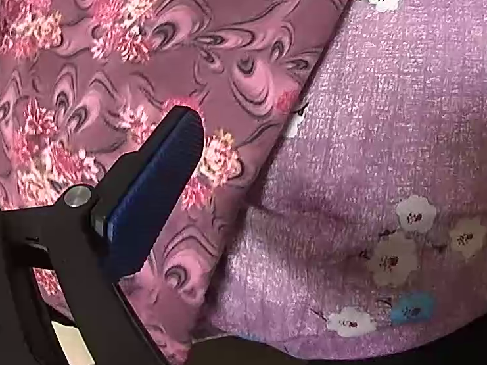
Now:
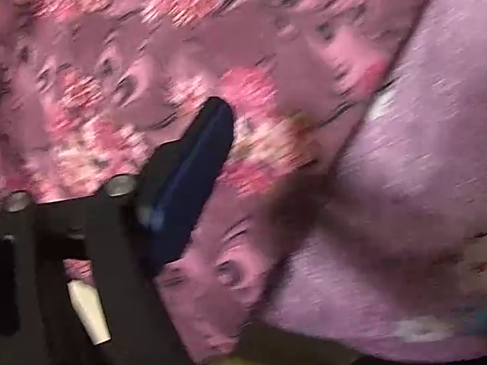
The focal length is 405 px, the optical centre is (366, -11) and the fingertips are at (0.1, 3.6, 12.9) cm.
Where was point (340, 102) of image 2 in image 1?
[260, 124]
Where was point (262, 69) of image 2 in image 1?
[196, 98]
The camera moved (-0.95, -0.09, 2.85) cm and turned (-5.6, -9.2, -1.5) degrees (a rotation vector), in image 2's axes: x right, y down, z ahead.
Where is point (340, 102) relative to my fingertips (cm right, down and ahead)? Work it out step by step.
Match in image 1: (260, 124)
Lens distortion: too large to triangulate
Estimated depth ≈ 14.4 cm
Right of the camera = (x - centre x) · depth / focal length = (340 - 366) · 14.4 / 405 = -0.9 cm
Down from the camera = (y - centre y) · depth / focal length = (102 - (-11)) · 14.4 / 405 = 4.0 cm
Offset = (right, down, depth) - fingertips = (-0.9, 4.0, 14.4) - (0.1, 3.6, 12.9) = (-1.0, 0.4, 1.5) cm
Between the fingers? maybe
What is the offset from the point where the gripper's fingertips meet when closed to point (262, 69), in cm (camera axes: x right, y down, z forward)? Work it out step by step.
Match in image 1: (196, 98)
Lens distortion: too large to triangulate
Estimated depth ≈ 15.1 cm
Right of the camera ≈ -4.0 cm
Down from the camera ≈ 3.1 cm
Offset = (right, down, depth) - fingertips = (-4.0, 3.1, 15.1) - (0.1, 3.6, 12.9) = (-4.1, -0.5, 2.2) cm
Between the fingers? no
